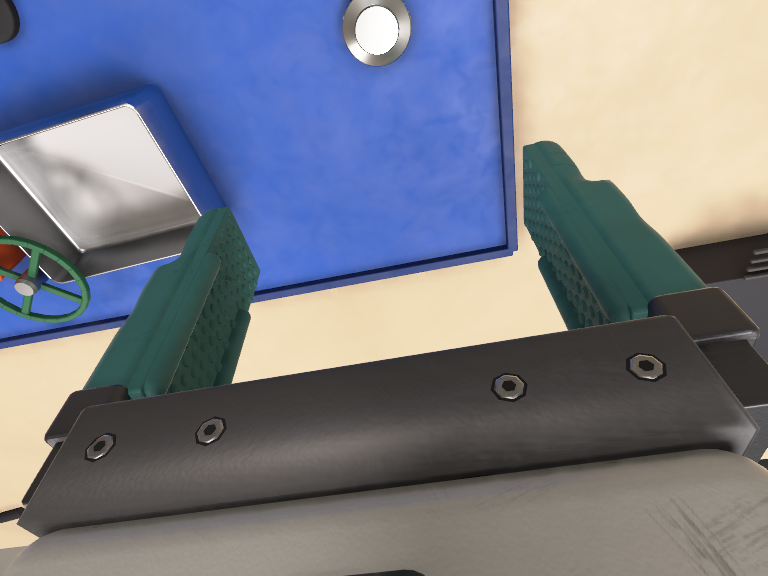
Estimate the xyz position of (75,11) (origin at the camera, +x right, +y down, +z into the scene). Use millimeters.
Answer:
(-262, -235, 383)

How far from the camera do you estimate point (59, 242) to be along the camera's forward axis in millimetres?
511

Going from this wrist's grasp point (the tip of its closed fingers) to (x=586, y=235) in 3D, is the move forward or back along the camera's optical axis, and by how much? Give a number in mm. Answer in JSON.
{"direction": "back", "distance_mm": 53}

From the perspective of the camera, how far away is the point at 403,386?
0.213ft

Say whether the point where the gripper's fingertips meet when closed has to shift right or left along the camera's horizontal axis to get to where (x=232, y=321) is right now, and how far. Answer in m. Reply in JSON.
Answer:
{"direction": "left", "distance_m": 0.044}

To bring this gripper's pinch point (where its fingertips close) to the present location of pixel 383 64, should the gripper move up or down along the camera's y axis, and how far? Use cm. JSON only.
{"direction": "up", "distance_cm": 17.5}

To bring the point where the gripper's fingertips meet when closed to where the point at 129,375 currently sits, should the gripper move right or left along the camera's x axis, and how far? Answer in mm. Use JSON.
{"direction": "left", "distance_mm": 51}

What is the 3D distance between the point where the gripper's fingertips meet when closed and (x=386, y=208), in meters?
0.363

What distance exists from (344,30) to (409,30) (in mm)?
56

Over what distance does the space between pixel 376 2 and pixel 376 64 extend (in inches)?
1.87

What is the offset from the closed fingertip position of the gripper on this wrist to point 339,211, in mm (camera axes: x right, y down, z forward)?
(-49, -62, 359)

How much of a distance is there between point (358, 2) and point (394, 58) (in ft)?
0.171

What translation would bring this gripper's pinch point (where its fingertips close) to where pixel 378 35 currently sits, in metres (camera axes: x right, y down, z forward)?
(-0.003, -0.189, 0.230)

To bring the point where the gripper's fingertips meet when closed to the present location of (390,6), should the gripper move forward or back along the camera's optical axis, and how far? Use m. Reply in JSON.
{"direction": "forward", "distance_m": 0.221}

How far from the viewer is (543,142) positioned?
134mm

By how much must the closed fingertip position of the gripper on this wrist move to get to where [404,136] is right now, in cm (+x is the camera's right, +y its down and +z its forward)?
(2.2, -12.8, 30.5)

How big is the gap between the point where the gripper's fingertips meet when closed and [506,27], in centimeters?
32.6

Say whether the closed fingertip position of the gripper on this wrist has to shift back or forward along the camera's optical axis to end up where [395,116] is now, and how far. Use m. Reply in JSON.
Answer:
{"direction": "forward", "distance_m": 0.292}

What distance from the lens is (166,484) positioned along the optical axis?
0.199 feet

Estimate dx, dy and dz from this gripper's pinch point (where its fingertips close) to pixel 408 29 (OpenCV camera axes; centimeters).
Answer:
(2.2, -19.6, 23.4)
